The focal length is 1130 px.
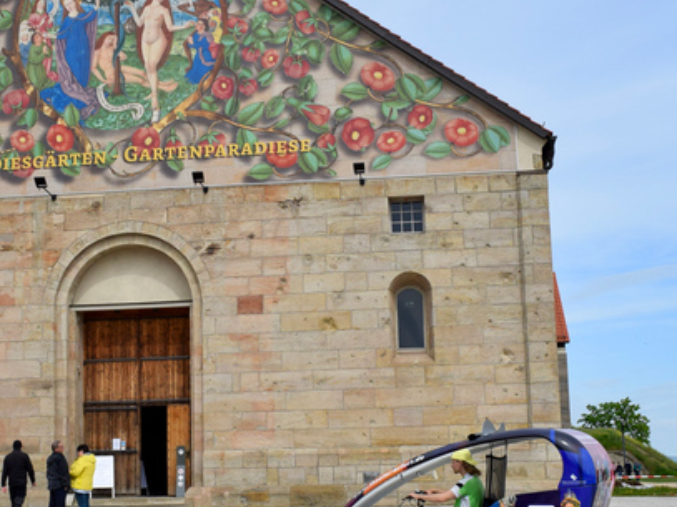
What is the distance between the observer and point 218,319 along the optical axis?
2549cm

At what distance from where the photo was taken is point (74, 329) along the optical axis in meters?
26.4

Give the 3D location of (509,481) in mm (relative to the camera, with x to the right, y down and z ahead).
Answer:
(3510, 4663, 23257)

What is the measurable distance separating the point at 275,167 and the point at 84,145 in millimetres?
4619

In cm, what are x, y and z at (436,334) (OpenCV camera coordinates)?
(216, 179, 2483)

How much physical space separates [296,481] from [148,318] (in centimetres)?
557

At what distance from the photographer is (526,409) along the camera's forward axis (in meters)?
24.4

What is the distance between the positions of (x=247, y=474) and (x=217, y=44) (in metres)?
9.93

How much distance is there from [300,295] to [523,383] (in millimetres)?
5271

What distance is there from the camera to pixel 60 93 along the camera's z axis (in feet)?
87.7

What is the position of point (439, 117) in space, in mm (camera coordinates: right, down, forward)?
(2317, -3115, 25628)

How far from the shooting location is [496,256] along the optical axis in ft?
82.1

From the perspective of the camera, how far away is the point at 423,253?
2524 cm

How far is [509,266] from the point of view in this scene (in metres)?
25.0

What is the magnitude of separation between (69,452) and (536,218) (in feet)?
38.8

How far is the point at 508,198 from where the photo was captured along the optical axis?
25.1 meters

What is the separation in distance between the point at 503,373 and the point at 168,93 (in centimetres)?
1003

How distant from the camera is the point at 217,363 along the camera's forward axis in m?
25.3
